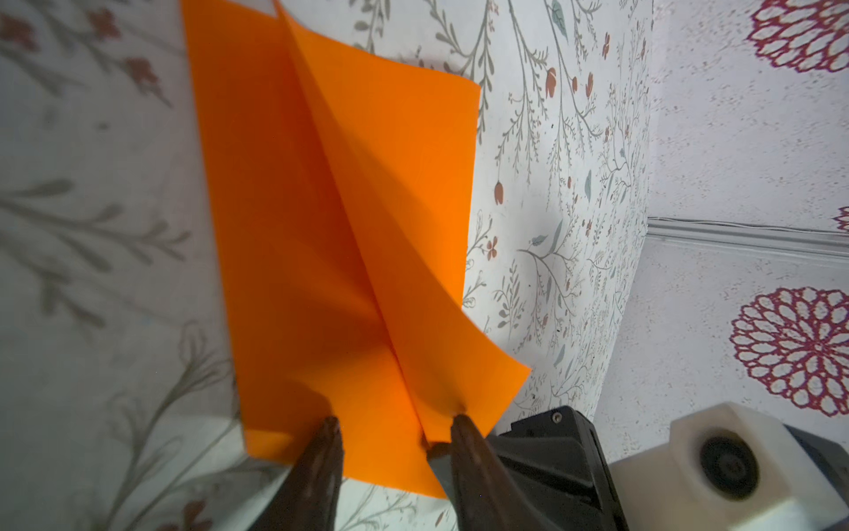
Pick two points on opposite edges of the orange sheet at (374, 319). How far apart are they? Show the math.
Physical span ≈ 15.2 cm
Opposite edges: (333, 41), (399, 488)
Span in pixels = √((399 − 333)² + (488 − 41)²) = 452 px
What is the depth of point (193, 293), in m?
0.063
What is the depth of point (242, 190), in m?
0.065
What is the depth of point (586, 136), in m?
0.233
